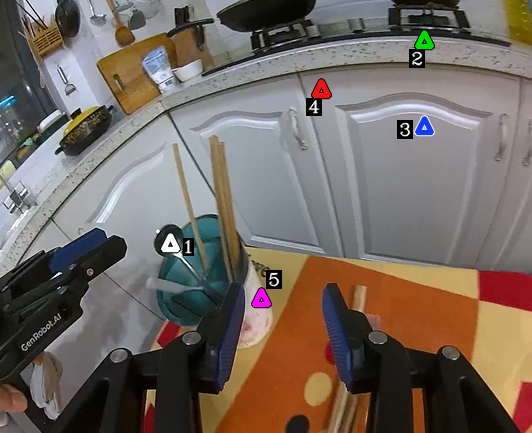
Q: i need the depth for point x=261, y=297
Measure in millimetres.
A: 283 millimeters
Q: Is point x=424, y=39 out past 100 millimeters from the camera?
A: yes
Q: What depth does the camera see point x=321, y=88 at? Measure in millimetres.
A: 444 millimeters
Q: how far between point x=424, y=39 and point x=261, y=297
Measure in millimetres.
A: 455 millimeters
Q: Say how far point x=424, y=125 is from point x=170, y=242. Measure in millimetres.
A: 478 millimeters
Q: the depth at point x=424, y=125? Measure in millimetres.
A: 387 millimeters
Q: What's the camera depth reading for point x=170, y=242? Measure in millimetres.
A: 282 millimeters
